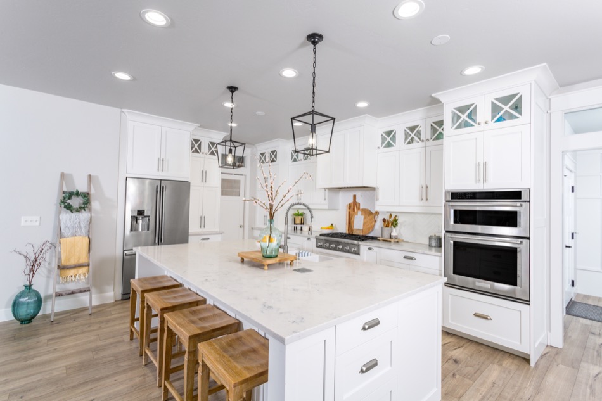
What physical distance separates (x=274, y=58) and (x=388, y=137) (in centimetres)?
223

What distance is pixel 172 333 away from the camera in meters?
2.02

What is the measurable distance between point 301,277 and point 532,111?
8.28 feet

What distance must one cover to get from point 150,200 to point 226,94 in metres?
2.02

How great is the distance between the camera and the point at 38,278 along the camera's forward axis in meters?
3.56

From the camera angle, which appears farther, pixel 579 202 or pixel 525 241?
pixel 579 202

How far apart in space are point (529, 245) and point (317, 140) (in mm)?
3154

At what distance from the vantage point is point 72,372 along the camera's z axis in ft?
7.76

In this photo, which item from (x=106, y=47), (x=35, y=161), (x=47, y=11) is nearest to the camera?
(x=47, y=11)

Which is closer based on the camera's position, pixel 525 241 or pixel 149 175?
pixel 525 241

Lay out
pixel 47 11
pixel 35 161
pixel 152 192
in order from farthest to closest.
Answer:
pixel 152 192 > pixel 35 161 > pixel 47 11

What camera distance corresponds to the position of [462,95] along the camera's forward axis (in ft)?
10.0

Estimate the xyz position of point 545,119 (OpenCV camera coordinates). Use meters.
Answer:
(2.47, -0.82, 2.98)

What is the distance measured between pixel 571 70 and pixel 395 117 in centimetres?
180

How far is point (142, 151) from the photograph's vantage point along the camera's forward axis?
4273 millimetres

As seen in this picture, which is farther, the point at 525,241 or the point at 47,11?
the point at 525,241

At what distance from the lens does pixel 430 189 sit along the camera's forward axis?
11.9 ft

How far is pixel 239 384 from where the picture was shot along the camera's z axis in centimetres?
127

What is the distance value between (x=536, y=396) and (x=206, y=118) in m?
4.67

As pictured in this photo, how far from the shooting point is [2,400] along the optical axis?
203 cm

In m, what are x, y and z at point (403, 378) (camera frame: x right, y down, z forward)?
(0.59, 1.02, 1.69)

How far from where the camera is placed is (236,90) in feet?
10.6

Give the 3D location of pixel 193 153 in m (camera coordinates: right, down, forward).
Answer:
(-1.85, -0.81, 5.07)
